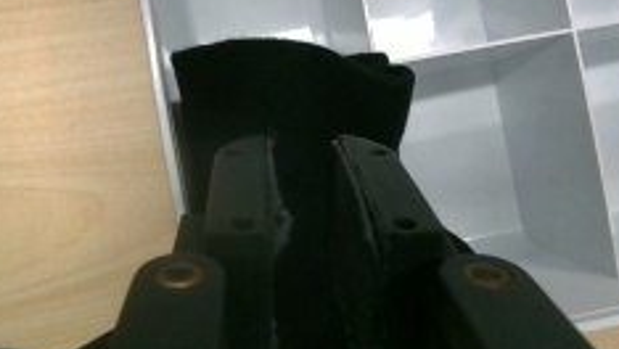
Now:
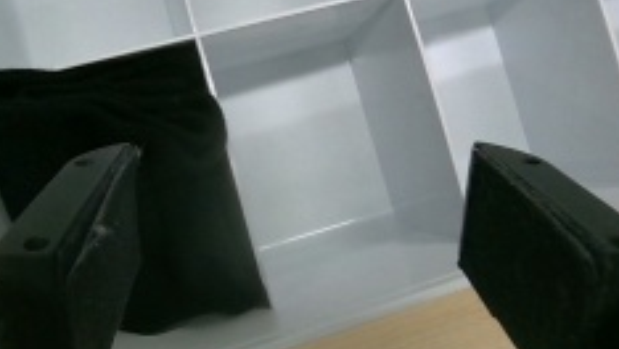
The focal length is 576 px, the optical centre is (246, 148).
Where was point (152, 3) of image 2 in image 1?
[311, 15]
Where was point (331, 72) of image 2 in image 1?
[475, 93]
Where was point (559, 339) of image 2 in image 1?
on the gripper
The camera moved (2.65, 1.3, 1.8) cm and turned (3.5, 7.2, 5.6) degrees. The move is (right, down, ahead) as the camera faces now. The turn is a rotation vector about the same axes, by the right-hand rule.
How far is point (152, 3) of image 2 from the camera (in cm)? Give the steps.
In image 1: (311, 15)
Lens distortion: small
With the camera's turn undone = (311, 15) rotated by (-3.5, -7.2, -5.6) degrees = (227, 50)
Shift in x = 227 - 152 = 75 px
Pixels from centre = 227 - 246 = -19 px
Depth = (focal length * move right - pixels from centre * move ahead) / shift = (576 * 2.65 - (-19) * 1.8) / 75 = (1526.4 - (-34.2)) / 75 = 1560.6 / 75 = 20.8 cm
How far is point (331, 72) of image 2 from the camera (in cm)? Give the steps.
In image 1: (475, 93)
Lens distortion: small
With the camera's turn undone = (475, 93) rotated by (-3.5, -7.2, -5.6) degrees = (390, 112)
Shift in x = 390 - 331 = 59 px
Pixels from centre = 390 - 246 = 144 px
Depth = (focal length * move right - pixels from centre * move ahead) / shift = (576 * 2.65 - 144 * 1.8) / 59 = (1526.4 - 259.2) / 59 = 1267.2 / 59 = 21.5 cm
